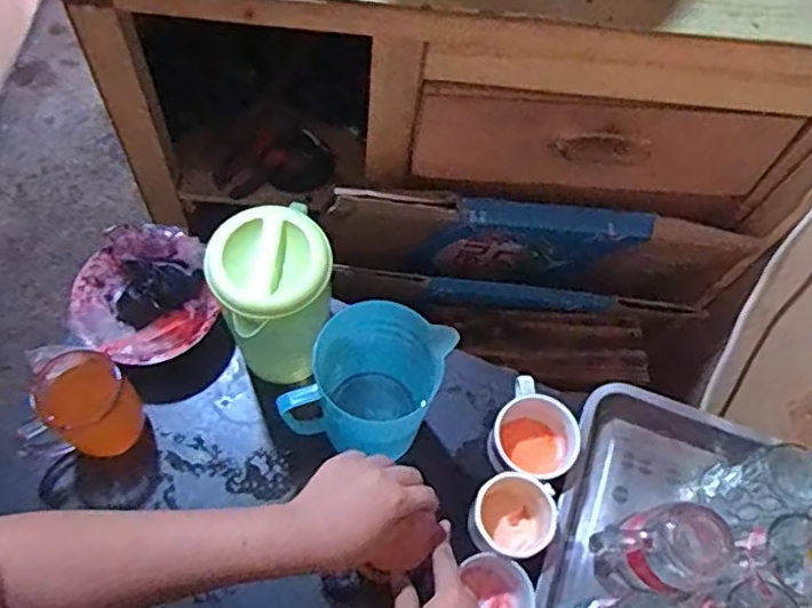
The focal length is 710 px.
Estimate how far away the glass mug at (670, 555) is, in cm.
67.4
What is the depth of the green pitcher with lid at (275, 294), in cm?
71.1
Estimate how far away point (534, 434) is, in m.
0.707
